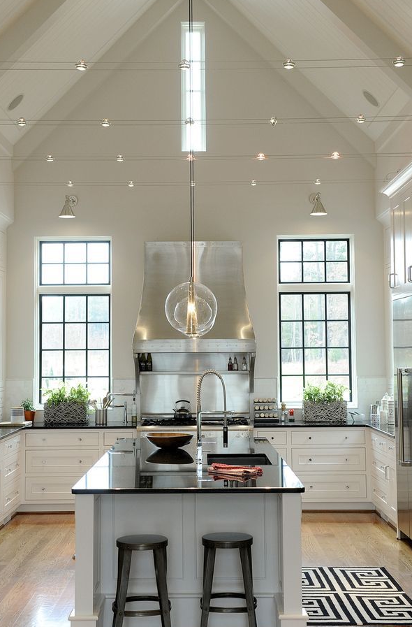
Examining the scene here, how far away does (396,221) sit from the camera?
7.04 meters

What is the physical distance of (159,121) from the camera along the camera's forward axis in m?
8.76

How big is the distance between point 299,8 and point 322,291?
3.23 m

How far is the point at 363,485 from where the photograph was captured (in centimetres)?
810

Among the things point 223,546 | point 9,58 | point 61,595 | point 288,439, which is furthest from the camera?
point 288,439

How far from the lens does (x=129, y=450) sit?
564 centimetres

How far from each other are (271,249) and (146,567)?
16.1 feet

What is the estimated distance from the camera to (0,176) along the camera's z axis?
26.7ft

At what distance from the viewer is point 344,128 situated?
8688 millimetres

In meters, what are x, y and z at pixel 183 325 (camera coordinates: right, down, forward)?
(-0.16, 0.08, 5.36)

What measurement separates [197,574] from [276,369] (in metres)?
4.31

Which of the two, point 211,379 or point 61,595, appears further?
point 211,379

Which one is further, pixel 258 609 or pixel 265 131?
pixel 265 131

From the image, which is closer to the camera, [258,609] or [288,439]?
[258,609]

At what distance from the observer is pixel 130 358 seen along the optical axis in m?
8.70

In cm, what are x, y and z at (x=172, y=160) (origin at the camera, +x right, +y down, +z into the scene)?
(-39, -179, 878)

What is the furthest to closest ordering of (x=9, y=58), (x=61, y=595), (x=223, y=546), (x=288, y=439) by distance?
(x=288, y=439)
(x=9, y=58)
(x=61, y=595)
(x=223, y=546)

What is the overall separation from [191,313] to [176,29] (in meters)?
4.72

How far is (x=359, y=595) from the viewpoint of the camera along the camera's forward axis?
531cm

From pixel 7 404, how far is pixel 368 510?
4.21 m

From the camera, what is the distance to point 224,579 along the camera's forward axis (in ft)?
15.1

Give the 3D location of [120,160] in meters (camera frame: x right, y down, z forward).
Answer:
(-0.88, -1.58, 7.74)

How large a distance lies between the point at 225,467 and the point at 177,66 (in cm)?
578
